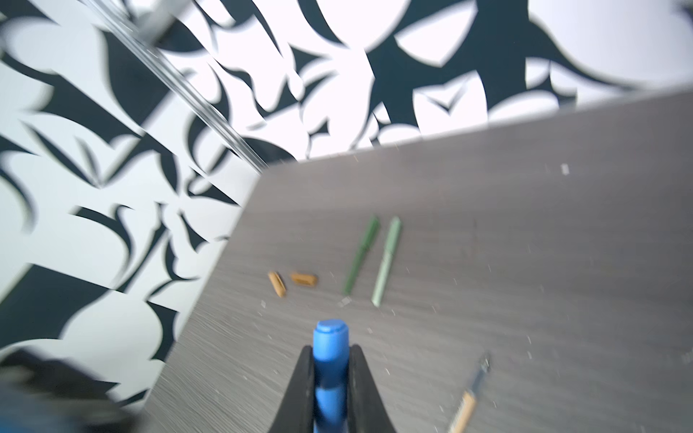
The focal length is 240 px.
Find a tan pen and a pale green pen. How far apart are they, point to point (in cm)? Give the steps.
Tan pen: at (465, 411), depth ≈ 25.5 cm
Pale green pen: at (395, 224), depth ≈ 41.0 cm
Gap in the image plane ≈ 18.3 cm
Depth gap = 41.0 − 25.5 = 15.5 cm
Distance = √(gap in the image plane² + depth gap²) = √(18.3² + 15.5²) = 24.0 cm
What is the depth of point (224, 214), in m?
0.753
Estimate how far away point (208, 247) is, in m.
0.717
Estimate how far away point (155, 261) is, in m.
0.611
